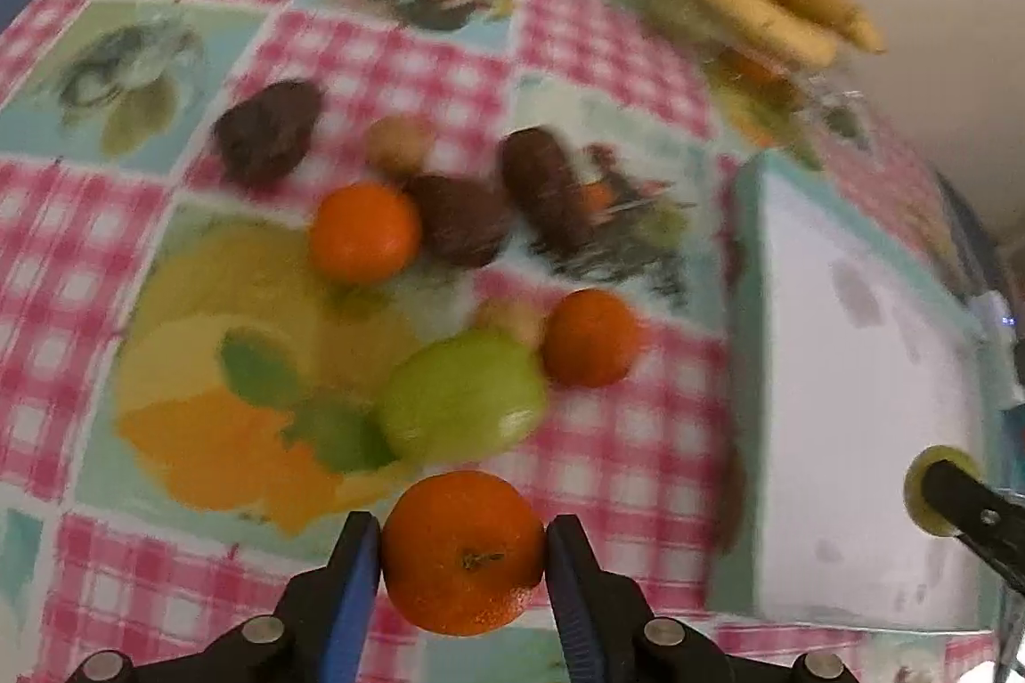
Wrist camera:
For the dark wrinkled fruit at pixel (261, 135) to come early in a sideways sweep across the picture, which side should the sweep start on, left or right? left
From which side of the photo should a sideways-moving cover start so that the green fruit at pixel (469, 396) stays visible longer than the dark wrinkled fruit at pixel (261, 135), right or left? left
